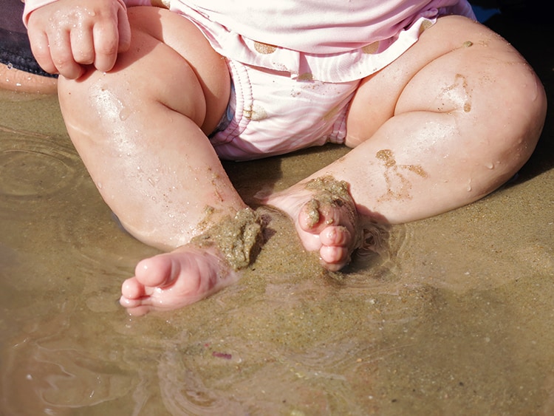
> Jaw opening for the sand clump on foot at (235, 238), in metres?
about 0.051 metres
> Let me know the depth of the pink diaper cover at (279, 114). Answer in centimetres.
about 84.7 centimetres
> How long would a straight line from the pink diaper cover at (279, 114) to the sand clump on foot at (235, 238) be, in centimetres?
about 14.6 centimetres
